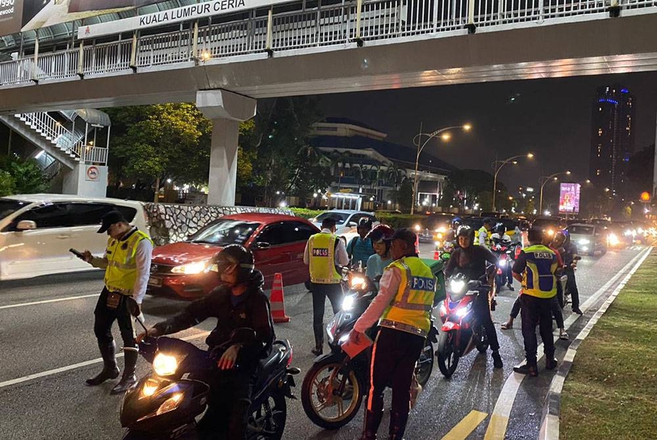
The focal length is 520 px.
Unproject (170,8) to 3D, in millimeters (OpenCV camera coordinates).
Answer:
(-5708, -7630, 18625)

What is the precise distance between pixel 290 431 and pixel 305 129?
37030 mm

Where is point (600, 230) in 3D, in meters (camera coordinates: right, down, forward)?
(12.98, 0.52, 24.58)

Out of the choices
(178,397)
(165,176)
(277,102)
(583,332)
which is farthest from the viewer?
(277,102)

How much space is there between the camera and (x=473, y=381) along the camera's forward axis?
5.82 meters

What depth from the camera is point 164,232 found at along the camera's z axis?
15.9 metres

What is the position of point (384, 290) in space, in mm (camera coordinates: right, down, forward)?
(400, 504, 3676)

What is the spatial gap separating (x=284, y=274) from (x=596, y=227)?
19.6 m

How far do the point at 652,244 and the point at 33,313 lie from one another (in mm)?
45143

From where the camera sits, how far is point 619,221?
43312 mm

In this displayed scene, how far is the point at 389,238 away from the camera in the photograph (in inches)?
188

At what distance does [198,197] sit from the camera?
1610 inches

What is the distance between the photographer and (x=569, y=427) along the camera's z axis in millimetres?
4340

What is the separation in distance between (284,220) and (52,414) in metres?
6.24

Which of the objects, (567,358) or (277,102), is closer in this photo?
(567,358)

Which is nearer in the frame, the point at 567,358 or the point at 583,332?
the point at 567,358

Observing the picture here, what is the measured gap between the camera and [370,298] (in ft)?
15.2

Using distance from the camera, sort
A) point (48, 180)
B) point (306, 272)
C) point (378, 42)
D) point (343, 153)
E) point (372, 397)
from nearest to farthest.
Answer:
point (372, 397), point (306, 272), point (378, 42), point (48, 180), point (343, 153)

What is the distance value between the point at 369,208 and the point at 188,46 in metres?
47.1

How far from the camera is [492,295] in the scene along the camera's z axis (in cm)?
821

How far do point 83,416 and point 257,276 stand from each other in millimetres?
2271

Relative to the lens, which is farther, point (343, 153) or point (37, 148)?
point (343, 153)

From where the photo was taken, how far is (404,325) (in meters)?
3.66
